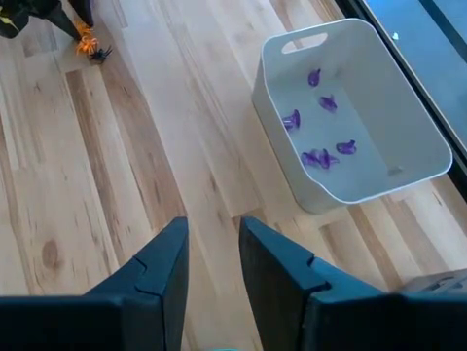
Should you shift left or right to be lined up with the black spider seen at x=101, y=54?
left

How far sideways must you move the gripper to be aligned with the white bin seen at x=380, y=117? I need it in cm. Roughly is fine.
right 22 cm

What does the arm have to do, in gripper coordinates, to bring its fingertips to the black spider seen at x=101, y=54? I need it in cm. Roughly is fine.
left 13 cm, then up 6 cm, then forward 35 cm

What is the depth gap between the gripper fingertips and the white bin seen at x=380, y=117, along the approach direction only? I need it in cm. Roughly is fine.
28 cm

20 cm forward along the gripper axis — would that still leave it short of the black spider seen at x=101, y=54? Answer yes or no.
yes

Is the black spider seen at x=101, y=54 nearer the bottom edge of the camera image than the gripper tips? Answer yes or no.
no

